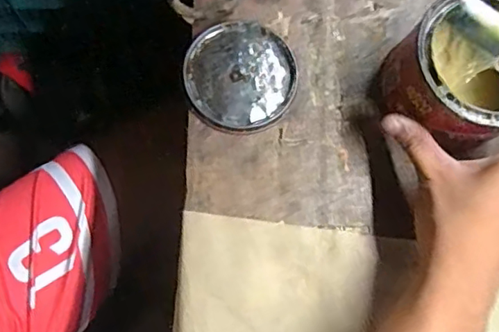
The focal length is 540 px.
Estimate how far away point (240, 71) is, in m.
0.45
